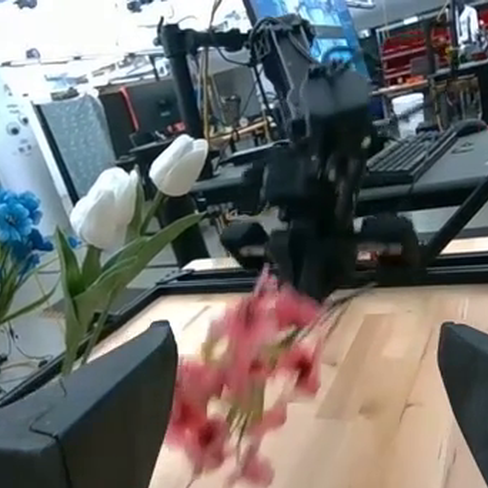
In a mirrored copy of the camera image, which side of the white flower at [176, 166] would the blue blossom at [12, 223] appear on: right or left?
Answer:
Right
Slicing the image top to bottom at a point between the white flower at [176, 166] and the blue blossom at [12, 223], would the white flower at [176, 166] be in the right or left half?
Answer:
Right
